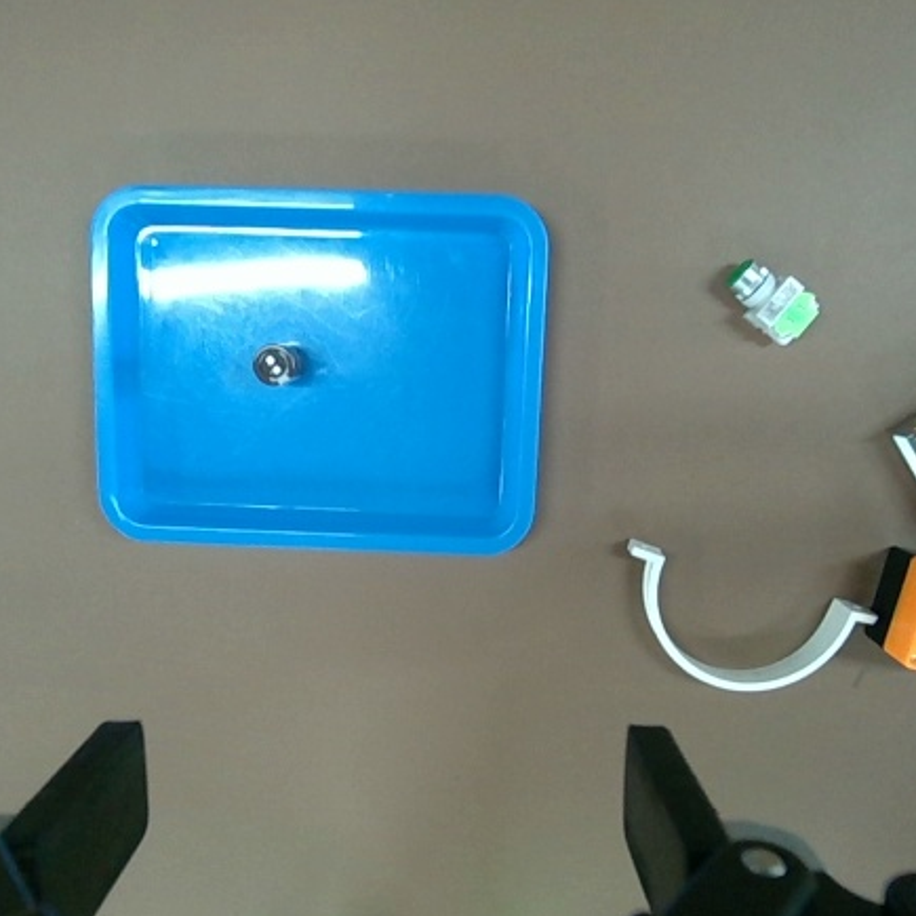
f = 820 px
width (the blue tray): 32.9 centimetres.
